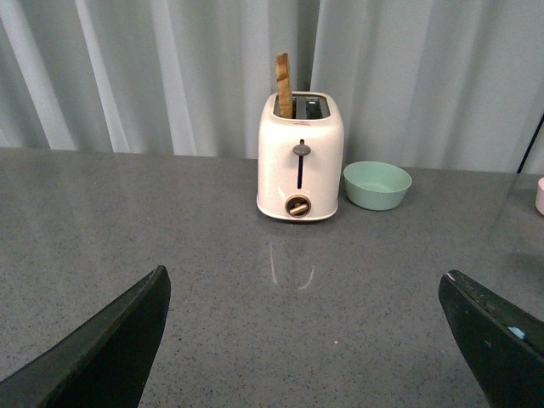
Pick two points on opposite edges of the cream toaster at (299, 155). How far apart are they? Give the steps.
True span ≈ 12.3 cm
Edges: (258, 154), (342, 157)
Span in pixels = √((342 − 258)² + (157 − 154)²) = 84 px
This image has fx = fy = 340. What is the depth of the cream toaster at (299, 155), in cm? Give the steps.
Distance = focal length × true span / span in pixels = 340 × 12.3 / 84 = 49.8 cm
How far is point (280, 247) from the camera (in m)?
0.508
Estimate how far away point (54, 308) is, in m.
0.402
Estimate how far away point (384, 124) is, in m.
0.695
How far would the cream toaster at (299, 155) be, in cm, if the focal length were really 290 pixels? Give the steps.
Distance = focal length × true span / span in pixels = 290 × 12.3 / 84 = 42.5 cm
